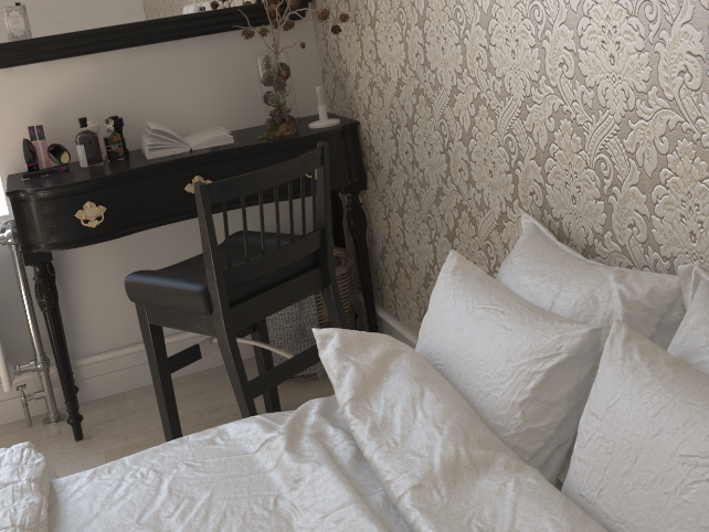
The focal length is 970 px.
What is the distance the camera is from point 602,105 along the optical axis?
1.75 meters

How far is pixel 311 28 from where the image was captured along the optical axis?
11.1 feet

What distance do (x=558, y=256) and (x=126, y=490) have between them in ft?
2.89

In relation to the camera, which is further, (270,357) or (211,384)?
(211,384)

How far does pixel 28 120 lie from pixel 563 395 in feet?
7.31

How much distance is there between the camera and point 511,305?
5.65 feet

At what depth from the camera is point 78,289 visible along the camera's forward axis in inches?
131

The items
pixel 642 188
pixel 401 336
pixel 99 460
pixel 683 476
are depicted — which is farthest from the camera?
pixel 401 336

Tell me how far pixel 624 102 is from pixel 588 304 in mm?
359

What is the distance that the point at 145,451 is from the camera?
1.85m

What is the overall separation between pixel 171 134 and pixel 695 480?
2.20 meters

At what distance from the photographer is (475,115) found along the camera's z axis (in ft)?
7.50

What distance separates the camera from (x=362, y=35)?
291cm

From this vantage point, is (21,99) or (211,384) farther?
(211,384)

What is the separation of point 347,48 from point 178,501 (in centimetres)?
180

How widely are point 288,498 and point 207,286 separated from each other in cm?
94

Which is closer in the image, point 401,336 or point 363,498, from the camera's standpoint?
point 363,498

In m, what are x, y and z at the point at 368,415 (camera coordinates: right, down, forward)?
(0.02, 0.25, 1.71)

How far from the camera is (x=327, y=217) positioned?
8.78 feet

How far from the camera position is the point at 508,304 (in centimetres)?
173

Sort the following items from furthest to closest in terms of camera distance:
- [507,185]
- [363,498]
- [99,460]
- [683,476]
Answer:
[99,460] > [507,185] > [363,498] > [683,476]

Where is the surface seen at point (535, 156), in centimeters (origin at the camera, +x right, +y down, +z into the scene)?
(38, -23, 205)

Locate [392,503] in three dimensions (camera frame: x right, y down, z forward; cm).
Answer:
(6, 36, 151)
